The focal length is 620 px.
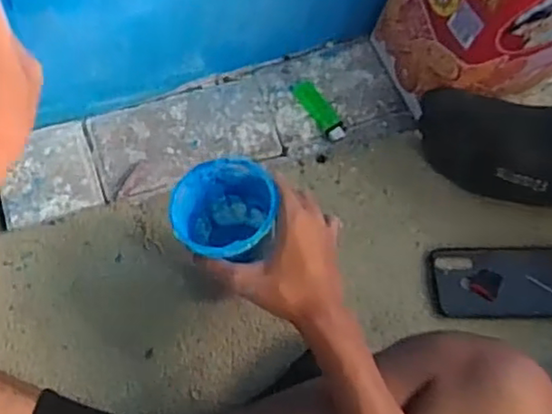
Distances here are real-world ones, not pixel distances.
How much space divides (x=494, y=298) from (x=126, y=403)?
403 mm

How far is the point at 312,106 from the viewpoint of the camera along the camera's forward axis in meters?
0.756

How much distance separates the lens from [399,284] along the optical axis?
2.280 ft

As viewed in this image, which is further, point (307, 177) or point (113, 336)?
point (307, 177)

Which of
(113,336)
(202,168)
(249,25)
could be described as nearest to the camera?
(202,168)

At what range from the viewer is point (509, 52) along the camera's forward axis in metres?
0.651

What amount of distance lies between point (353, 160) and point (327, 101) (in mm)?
82

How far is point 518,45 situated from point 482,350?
12.15 inches

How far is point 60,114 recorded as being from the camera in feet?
2.290

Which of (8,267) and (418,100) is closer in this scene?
(8,267)

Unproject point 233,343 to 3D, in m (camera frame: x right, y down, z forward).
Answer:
(-0.046, 0.140, 0.638)

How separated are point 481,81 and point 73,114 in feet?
1.482

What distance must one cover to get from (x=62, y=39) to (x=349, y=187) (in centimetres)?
34.7

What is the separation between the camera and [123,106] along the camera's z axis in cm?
72.9

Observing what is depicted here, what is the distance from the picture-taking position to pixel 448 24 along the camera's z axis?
2.108ft

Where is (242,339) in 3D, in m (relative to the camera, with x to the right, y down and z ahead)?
(-0.036, 0.136, 0.641)

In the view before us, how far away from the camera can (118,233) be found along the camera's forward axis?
0.656 m

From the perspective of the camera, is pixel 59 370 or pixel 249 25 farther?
pixel 249 25

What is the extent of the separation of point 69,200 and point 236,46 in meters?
0.263

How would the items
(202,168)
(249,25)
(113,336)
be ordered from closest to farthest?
(202,168) < (113,336) < (249,25)

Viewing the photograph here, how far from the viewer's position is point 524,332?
69.0 centimetres

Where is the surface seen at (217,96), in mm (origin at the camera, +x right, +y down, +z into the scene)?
(-72, -134, 754)

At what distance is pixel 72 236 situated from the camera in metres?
0.644
